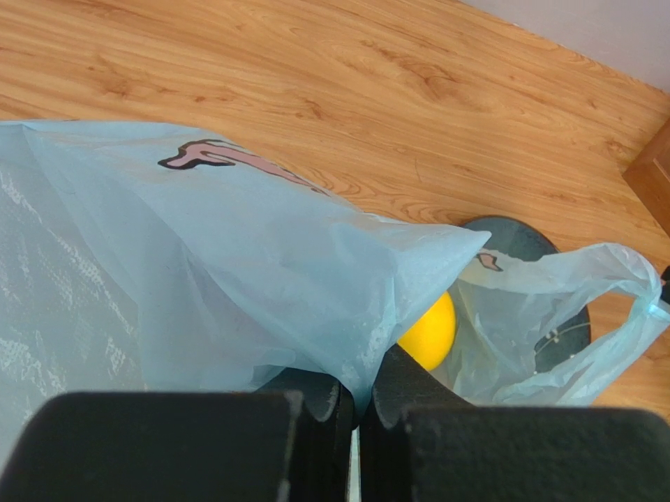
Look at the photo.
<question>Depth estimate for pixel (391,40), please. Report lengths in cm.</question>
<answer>54.1 cm</answer>
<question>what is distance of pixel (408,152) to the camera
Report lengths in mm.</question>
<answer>500 mm</answer>
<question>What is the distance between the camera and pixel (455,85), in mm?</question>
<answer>556 mm</answer>
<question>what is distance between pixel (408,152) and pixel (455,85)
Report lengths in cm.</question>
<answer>13.1 cm</answer>
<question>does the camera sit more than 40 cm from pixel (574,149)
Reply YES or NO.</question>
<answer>YES</answer>
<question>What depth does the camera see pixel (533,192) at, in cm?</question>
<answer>55.0 cm</answer>
